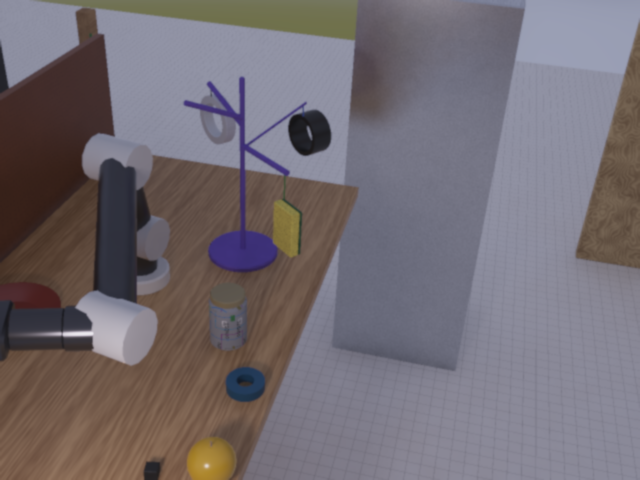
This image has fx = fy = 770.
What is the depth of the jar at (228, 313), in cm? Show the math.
True size ≈ 12.9 cm
Edge pixels: (228, 283), (228, 350)
Size in pixels = 350 - 283 = 67 px
Distance = focal length × true size / size in pixels = 770 × 12.9 / 67 = 148.3 cm
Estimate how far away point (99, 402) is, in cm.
134.6
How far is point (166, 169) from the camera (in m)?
2.08
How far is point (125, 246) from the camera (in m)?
1.26
